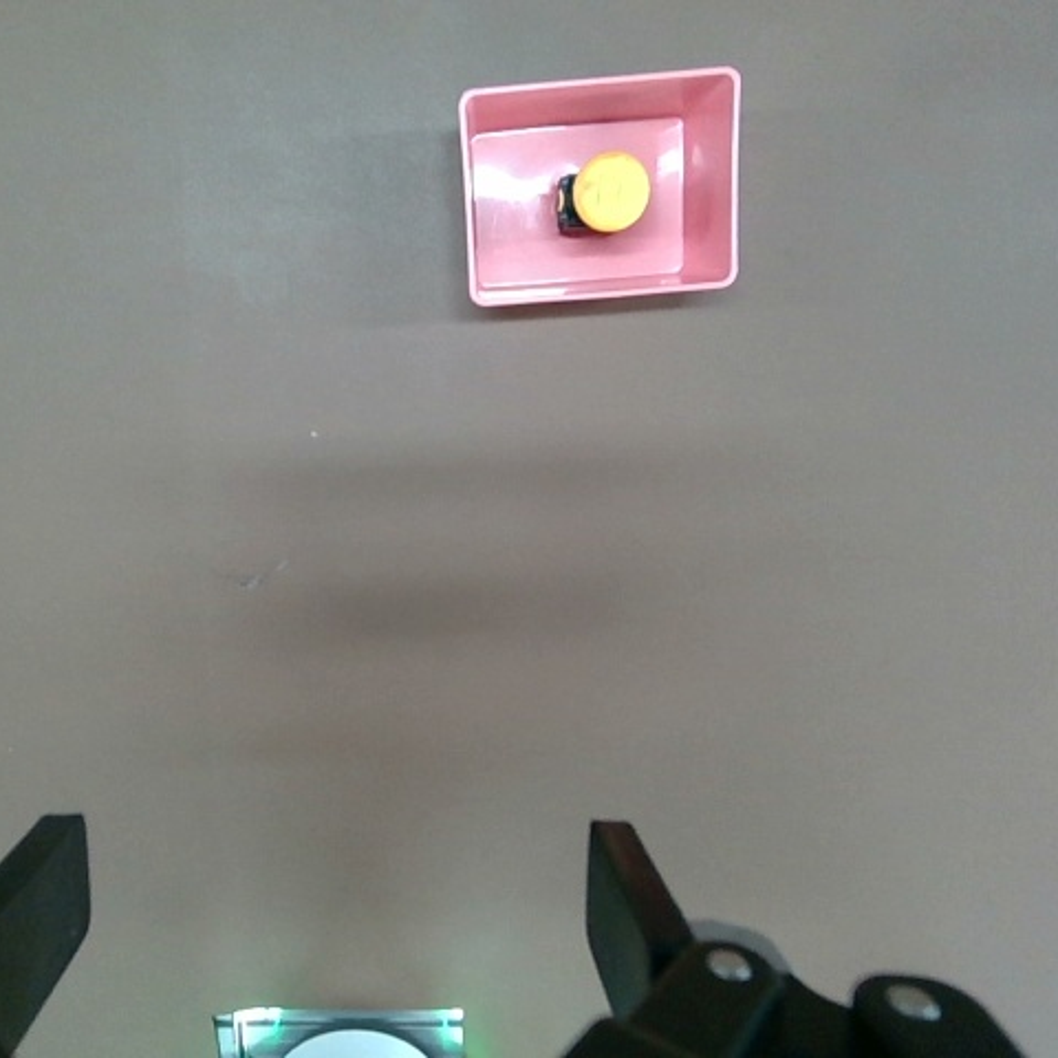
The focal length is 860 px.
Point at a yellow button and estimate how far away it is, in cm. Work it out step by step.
Location: (613, 186)
Edges: (611, 153), (611, 232)
Span in the image = 232 - 153 = 79 px
Physical span ~ 3.9 cm
Distance from the camera = focal length * physical span / span in the image = 860 * 3.9 / 79 = 42.5 cm
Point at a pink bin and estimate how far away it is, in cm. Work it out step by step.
Location: (525, 133)
Edges: (465, 197), (737, 177)
Span in the image = sqrt((737 - 465)**2 + (197 - 177)**2) = 273 px
Physical span ~ 15.4 cm
Distance from the camera = focal length * physical span / span in the image = 860 * 15.4 / 273 = 48.5 cm
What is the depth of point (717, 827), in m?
0.619
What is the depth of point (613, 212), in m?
0.442
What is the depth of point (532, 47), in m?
0.496
